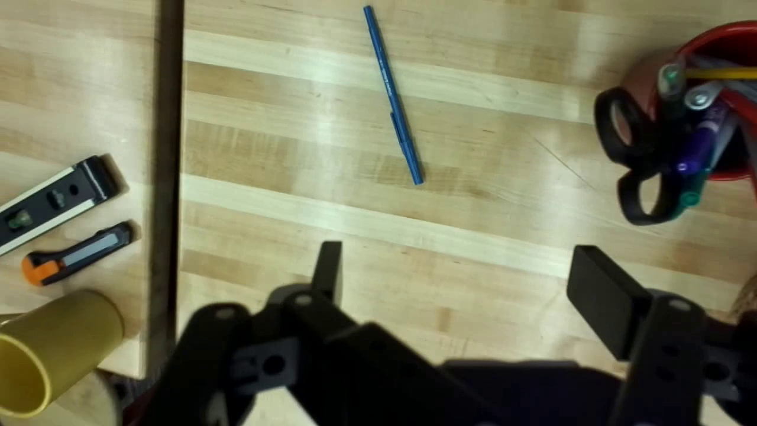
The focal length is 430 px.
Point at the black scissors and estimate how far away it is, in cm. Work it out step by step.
Pixel: (645, 154)
Endpoints: (629, 93), (669, 220)
Size in pixels = √((669 - 629)² + (220 - 93)²) = 133 px
Physical size ≈ 6.9 cm
Distance = focal length × physical size / size in pixels = 430 × 6.9 / 133 = 22.3 cm
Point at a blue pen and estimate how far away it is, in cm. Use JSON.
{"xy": [398, 116], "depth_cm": 36.2}
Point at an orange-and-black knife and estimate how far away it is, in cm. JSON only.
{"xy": [48, 267], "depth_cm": 45.5}
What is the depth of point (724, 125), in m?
0.261
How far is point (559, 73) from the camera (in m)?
0.338
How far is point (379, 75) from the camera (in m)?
0.361
